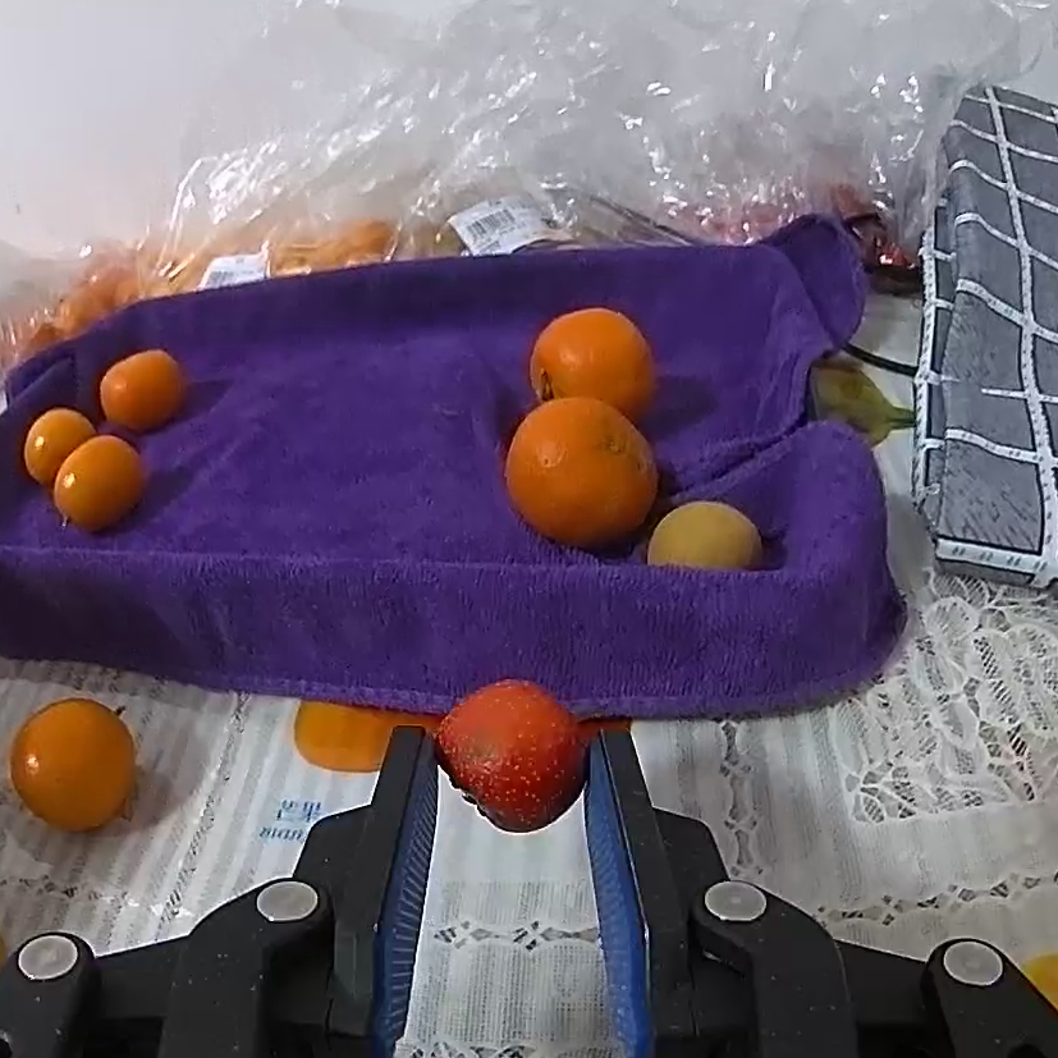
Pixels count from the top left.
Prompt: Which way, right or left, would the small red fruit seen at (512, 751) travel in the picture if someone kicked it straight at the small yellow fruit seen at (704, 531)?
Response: right

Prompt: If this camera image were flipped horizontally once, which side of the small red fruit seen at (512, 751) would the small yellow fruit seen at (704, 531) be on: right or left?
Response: left

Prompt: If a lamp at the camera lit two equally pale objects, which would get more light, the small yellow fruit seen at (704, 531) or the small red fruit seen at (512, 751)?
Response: the small red fruit

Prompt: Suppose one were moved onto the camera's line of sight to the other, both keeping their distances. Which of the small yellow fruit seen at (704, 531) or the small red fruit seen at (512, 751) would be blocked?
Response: the small yellow fruit

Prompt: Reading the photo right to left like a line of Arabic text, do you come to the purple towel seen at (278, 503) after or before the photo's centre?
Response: after

